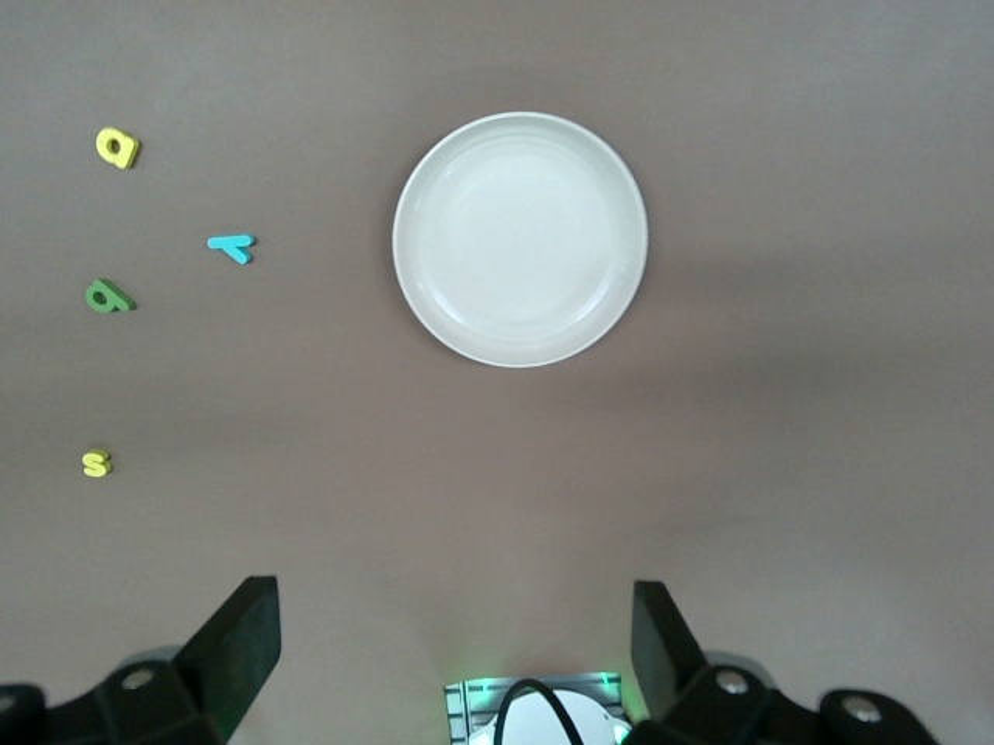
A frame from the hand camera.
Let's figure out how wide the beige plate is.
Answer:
201mm.
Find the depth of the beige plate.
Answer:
488mm.
